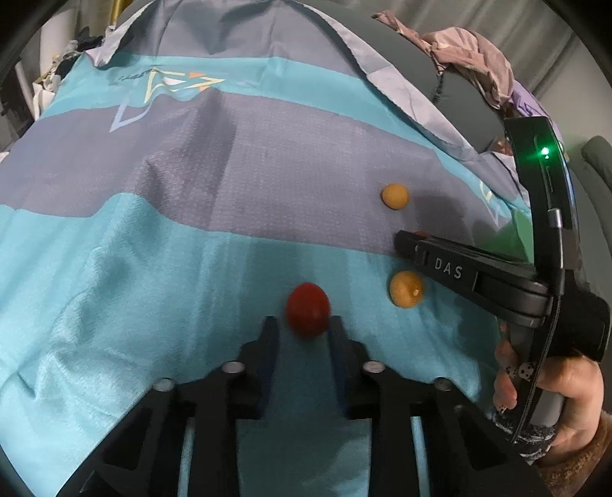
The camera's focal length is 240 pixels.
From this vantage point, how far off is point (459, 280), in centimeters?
9.1 centimeters
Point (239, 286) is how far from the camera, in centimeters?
13.6 centimeters
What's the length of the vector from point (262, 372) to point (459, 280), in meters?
0.092 meters
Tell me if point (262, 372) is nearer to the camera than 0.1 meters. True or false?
true
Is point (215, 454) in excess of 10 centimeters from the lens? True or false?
false
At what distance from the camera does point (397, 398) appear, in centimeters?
6.0 centimeters
